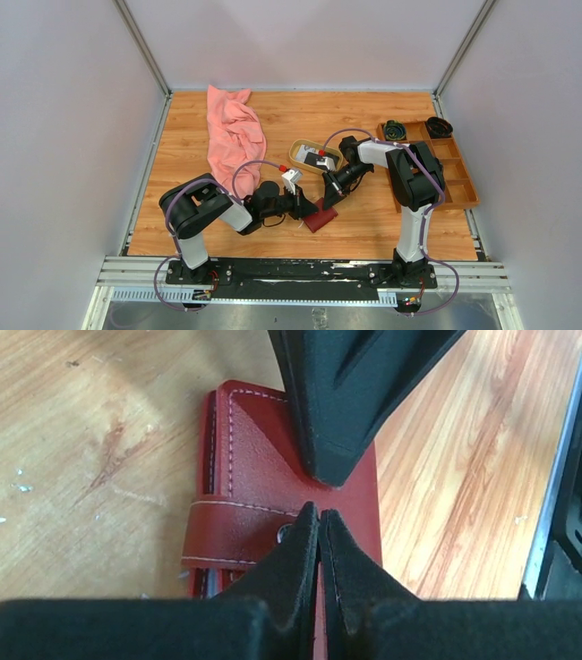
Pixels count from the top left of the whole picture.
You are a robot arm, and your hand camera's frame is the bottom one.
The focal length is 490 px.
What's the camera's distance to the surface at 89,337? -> 15.7 centimetres.
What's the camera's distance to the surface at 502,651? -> 3.2 centimetres.
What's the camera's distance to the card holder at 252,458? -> 15.3 centimetres.
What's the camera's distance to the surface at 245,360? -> 19.2 centimetres.
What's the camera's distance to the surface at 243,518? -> 14.7 centimetres.
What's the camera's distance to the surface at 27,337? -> 14.7 centimetres.
